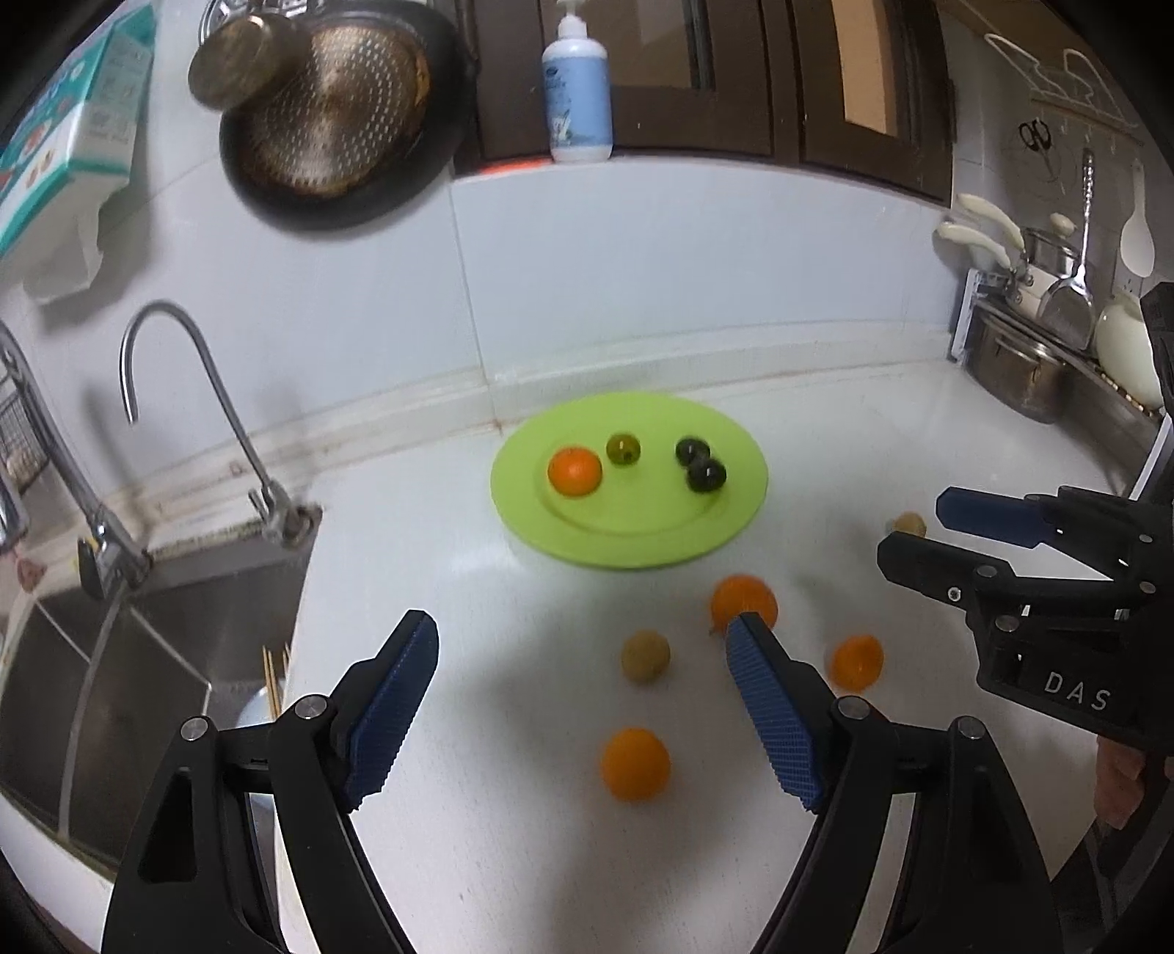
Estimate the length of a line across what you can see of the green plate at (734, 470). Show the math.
Actual size: about 21.7 cm
Edges: (488, 480), (767, 480)
Size in pixels = 767 - 488 = 279 px
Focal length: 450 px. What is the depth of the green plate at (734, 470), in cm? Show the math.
Distance = focal length * actual size / size in pixels = 450 * 21.7 / 279 = 35.0 cm
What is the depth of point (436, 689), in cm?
23.8
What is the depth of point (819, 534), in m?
0.30
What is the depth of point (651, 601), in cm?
27.5
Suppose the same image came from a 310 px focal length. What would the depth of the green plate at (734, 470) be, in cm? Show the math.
Distance = focal length * actual size / size in pixels = 310 * 21.7 / 279 = 24.1 cm
